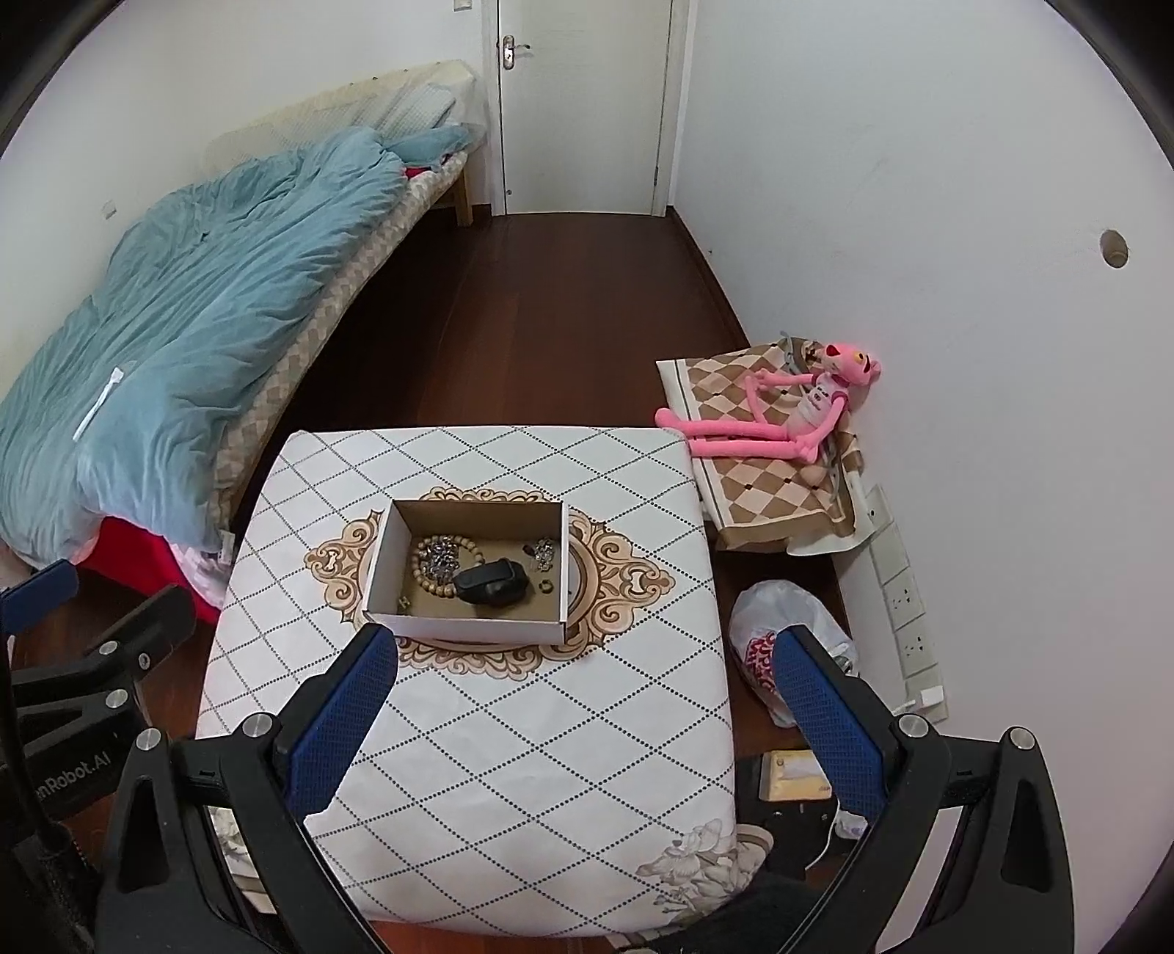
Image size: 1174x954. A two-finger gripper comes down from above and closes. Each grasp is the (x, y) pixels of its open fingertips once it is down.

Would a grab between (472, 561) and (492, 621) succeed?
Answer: Yes

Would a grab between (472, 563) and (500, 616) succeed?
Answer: Yes

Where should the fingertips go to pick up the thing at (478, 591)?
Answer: [[452, 597], [531, 570]]

